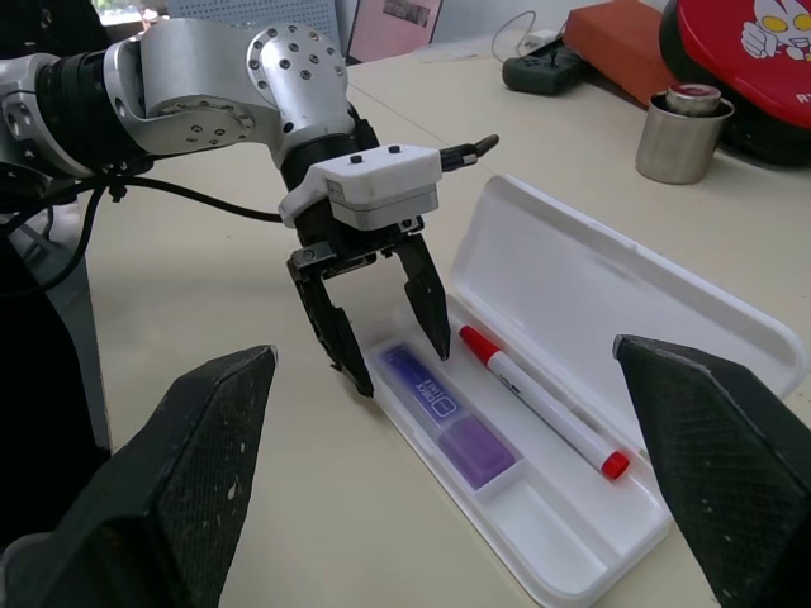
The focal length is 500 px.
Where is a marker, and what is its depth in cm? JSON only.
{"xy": [610, 461], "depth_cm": 25.7}
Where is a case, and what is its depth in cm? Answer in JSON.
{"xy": [548, 281], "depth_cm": 29.6}
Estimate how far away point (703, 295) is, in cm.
22.2
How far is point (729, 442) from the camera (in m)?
0.067
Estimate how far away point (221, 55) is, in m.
0.259
